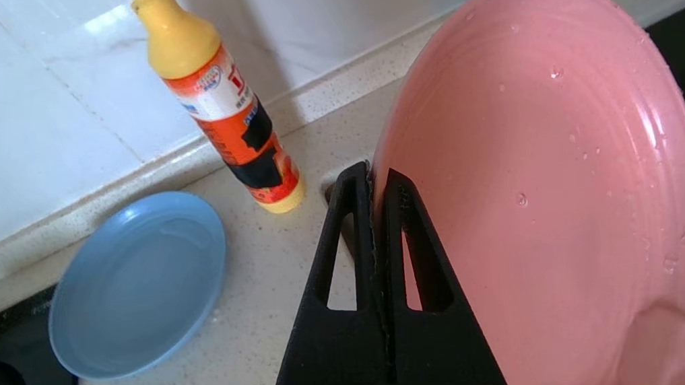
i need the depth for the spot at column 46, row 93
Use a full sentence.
From the lens, the spot at column 46, row 93 is about 41.4 cm away.
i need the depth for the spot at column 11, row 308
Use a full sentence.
From the lens, the spot at column 11, row 308 is about 50.1 cm away.
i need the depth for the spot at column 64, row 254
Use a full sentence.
From the lens, the spot at column 64, row 254 is about 52.3 cm away.
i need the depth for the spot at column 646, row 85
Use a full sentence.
From the lens, the spot at column 646, row 85 is about 19.6 cm away.
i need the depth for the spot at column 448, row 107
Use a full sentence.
From the lens, the spot at column 448, row 107 is about 16.9 cm away.
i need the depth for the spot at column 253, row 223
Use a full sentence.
From the lens, the spot at column 253, row 223 is about 47.4 cm away.
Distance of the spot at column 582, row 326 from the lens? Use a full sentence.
The spot at column 582, row 326 sits 20.2 cm from the camera.
